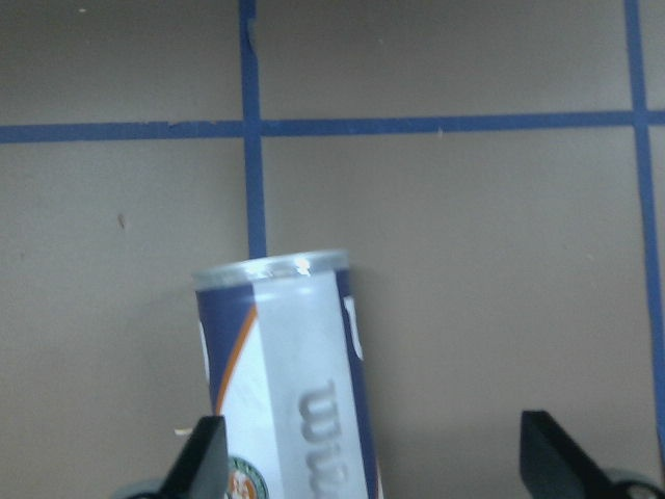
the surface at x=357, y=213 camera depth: 28 cm
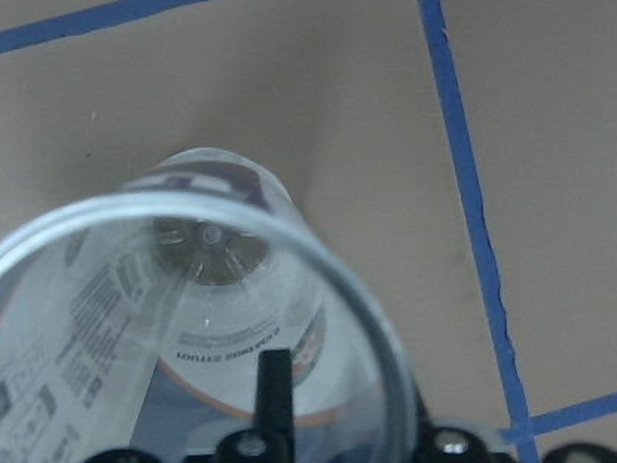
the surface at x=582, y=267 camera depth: 33 cm
